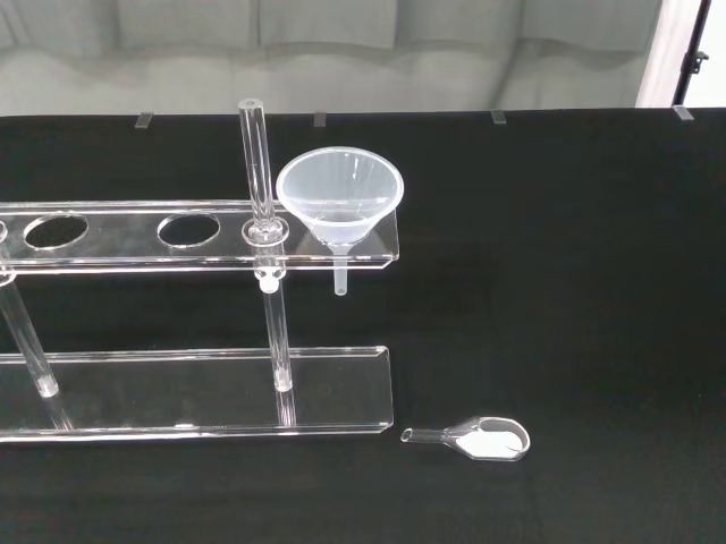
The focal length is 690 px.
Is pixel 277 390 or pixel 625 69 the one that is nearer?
pixel 277 390

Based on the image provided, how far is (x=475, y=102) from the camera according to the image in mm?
1224

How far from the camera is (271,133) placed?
3.318 feet

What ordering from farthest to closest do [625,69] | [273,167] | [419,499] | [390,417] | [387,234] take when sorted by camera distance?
[625,69]
[273,167]
[390,417]
[419,499]
[387,234]

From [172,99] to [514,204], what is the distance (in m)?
0.635

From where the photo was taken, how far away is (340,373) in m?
0.655

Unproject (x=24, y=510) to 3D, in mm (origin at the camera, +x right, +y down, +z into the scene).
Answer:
(-267, 186, 546)

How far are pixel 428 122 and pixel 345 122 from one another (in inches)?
4.88

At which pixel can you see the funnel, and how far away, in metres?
[338, 196], 0.521 metres

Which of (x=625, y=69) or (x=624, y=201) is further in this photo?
(x=625, y=69)

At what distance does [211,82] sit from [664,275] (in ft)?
2.561

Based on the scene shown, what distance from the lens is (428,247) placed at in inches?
31.70

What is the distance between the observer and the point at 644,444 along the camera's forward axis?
0.597m

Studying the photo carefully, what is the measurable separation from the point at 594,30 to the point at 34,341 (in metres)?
0.985

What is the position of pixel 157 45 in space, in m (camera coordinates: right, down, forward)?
(-0.337, -0.367, 1.125)

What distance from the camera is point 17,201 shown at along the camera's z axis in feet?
2.863

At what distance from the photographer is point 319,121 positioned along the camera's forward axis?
1039mm

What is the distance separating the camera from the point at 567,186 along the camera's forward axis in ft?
2.980
